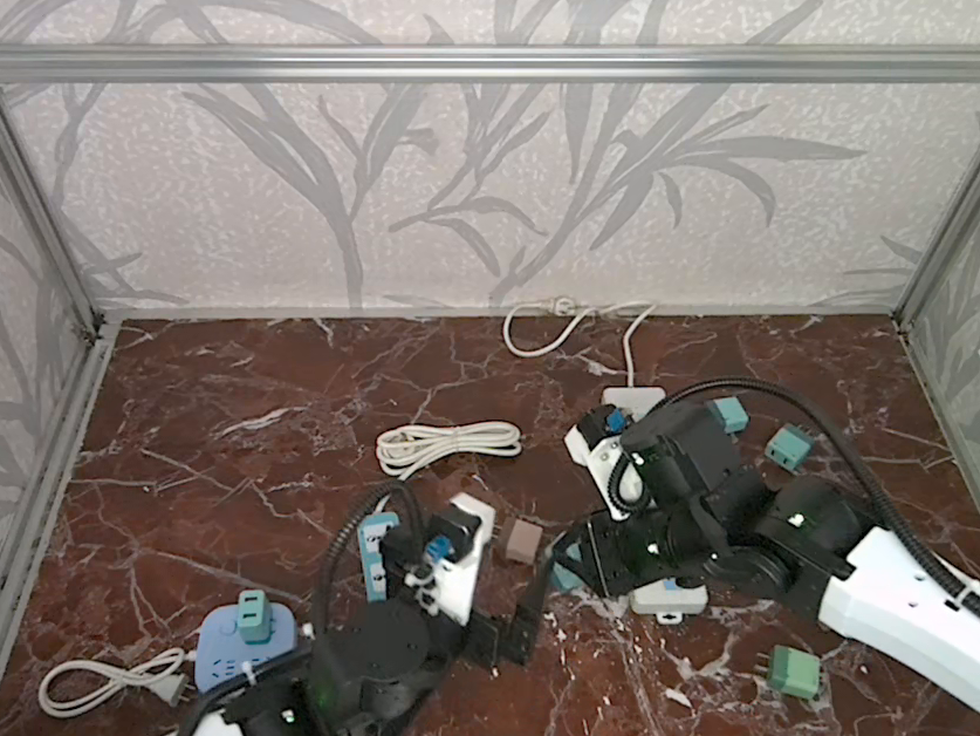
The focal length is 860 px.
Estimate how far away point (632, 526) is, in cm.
67.5
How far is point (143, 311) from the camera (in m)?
1.290
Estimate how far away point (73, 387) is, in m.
1.231
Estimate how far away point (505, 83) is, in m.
1.021
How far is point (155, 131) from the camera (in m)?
1.060
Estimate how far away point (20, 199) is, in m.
1.087
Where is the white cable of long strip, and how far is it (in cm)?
(648, 307), 125.6 cm
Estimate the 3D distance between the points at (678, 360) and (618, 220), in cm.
21.1
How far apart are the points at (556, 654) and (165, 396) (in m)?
0.615
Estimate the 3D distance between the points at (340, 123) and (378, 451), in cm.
40.6
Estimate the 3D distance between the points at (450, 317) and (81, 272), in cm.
52.6
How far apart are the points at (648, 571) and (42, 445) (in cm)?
86.7
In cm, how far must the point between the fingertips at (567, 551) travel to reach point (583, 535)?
10.6
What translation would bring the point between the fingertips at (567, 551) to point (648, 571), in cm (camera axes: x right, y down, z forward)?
5.0, -0.5, -11.0
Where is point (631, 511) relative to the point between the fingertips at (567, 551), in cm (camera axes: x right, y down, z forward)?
3.8, -5.1, -10.3
